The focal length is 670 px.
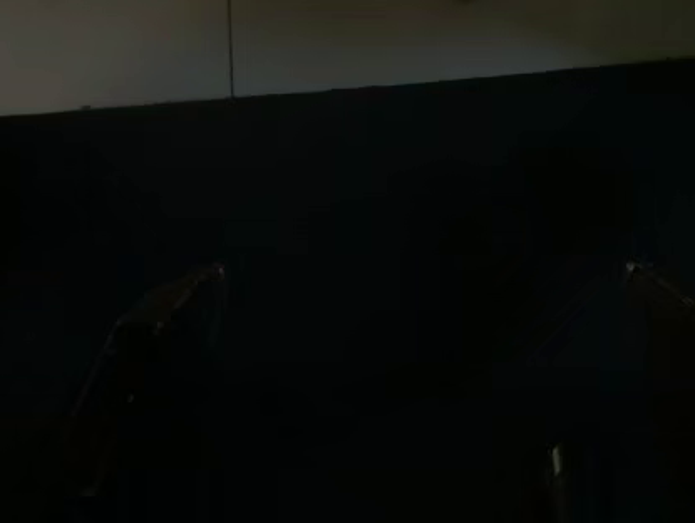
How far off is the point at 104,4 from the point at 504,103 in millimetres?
489

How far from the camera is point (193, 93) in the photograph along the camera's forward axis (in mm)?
753

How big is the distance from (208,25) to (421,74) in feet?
0.839

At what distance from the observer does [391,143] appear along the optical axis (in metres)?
0.692

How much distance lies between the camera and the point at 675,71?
2.090 ft

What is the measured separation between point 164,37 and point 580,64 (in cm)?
46.4

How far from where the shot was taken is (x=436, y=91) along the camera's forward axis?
68.6 centimetres

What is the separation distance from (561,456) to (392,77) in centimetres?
41.2

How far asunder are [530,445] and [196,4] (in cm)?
59.8

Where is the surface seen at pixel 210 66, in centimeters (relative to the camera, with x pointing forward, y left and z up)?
(75.3, 15.4, 22.0)

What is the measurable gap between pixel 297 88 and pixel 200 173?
5.56 inches

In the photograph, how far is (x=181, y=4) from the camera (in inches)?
30.34

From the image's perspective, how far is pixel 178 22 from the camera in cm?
77.0

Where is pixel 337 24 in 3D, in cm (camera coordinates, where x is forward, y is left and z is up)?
(71.9, 1.1, 25.8)

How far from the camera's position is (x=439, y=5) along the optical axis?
69.2 centimetres

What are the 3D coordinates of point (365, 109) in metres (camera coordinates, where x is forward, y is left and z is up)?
(0.702, -0.019, 0.160)

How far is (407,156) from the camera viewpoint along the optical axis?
0.687 metres

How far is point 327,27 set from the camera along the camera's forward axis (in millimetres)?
721
